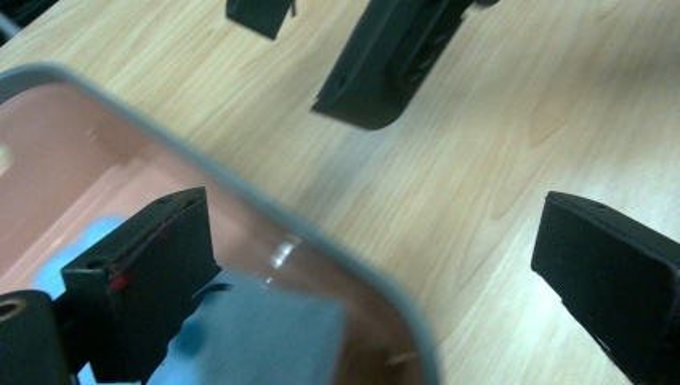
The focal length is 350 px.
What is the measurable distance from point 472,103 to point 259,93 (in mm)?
161

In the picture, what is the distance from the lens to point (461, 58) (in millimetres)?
264

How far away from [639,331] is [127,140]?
265 millimetres

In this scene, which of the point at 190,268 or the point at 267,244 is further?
the point at 267,244

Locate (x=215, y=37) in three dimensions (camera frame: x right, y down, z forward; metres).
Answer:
(-0.111, -0.139, 0.309)

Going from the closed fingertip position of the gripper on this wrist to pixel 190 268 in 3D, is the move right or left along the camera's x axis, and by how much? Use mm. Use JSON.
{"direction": "left", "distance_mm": 44}

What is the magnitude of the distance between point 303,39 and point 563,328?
274 millimetres

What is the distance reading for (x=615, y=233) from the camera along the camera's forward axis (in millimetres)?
68

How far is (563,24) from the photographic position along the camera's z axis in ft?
0.874

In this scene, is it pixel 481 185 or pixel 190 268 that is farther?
pixel 481 185

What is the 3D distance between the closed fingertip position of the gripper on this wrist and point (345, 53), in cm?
5.1

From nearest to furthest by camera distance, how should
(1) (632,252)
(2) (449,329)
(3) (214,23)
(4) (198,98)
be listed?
(1) (632,252)
(2) (449,329)
(4) (198,98)
(3) (214,23)

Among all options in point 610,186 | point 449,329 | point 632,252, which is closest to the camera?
point 632,252

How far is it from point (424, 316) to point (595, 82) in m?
0.203

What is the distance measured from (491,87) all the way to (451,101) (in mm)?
31

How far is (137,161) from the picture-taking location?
253 mm

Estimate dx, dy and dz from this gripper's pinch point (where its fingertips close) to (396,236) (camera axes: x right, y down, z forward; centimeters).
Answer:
(2.5, 1.9, 10.0)

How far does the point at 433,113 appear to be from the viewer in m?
0.247

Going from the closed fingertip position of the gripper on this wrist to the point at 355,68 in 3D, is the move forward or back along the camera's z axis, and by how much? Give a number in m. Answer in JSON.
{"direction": "back", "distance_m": 0.030}

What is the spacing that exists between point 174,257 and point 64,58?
0.365m

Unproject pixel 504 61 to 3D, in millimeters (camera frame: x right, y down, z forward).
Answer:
(123, -98, 258)

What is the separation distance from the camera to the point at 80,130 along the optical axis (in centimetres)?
22.4

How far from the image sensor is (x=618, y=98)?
23.4 centimetres

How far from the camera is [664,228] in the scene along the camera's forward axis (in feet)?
0.643

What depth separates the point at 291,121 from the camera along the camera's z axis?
0.852 ft

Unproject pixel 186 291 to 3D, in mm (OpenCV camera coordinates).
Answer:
(-35, 22, 79)

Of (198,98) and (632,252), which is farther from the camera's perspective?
(198,98)
